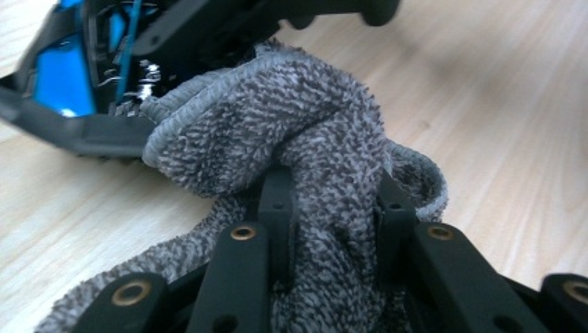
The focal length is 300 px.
The depth at the cloth @ (305, 139) is 7.9 cm.
From where the picture was taken, the toy car @ (76, 83) is about 9.5 cm away.
The actual distance between the cloth @ (305, 139) and pixel (355, 301) is close to 4.2 cm.
A string stretched from pixel (533, 246) to the toy car @ (76, 83) would measure 19.6 cm.
